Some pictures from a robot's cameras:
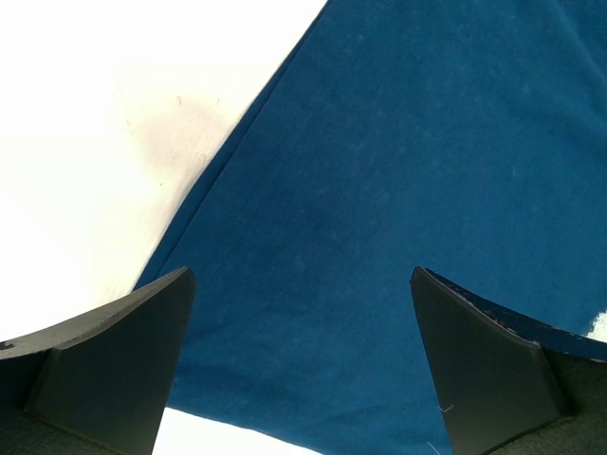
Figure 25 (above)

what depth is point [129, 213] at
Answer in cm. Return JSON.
{"value_cm": 19.0}

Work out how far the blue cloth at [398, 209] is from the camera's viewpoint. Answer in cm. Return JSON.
{"value_cm": 21.7}

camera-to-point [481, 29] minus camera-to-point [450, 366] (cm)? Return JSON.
{"value_cm": 10.5}

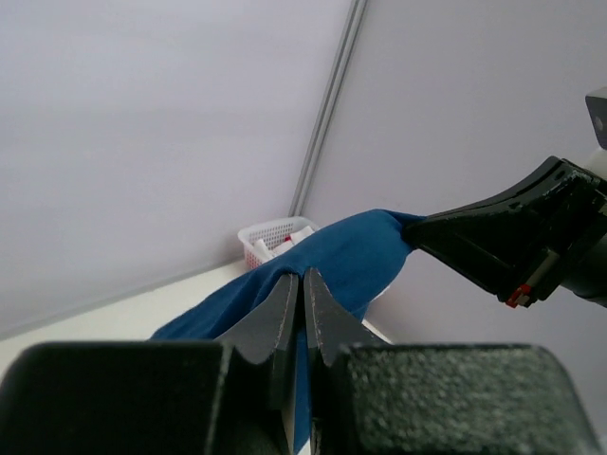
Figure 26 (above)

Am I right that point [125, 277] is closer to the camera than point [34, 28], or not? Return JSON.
{"value": false}

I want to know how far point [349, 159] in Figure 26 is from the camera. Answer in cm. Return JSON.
{"value_cm": 96.5}

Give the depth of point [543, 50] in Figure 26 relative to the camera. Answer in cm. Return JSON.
{"value_cm": 63.5}

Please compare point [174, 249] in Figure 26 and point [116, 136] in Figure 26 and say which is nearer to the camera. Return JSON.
{"value": "point [116, 136] in Figure 26"}

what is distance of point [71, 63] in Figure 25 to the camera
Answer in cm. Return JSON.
{"value_cm": 17.8}

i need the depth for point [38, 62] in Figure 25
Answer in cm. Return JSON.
{"value_cm": 17.6}

